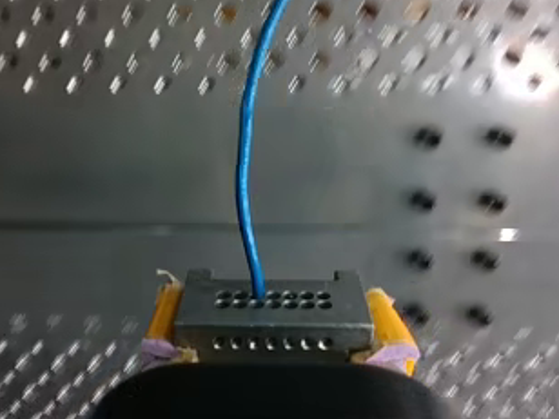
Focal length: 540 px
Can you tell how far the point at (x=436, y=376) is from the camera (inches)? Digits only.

11.2

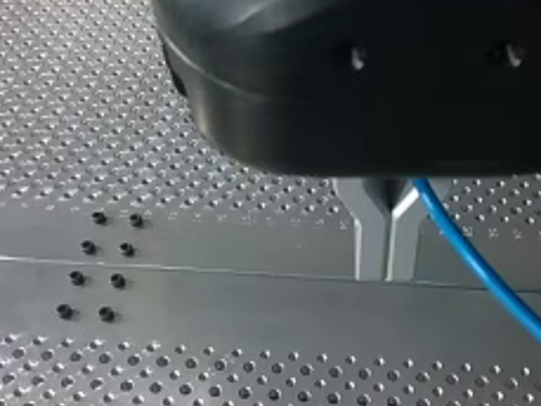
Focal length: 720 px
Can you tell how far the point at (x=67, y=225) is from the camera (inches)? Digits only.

23.2

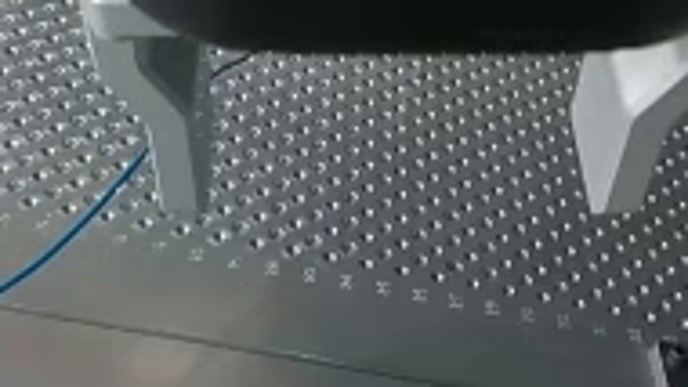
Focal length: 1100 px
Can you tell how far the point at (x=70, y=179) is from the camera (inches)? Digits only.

23.0

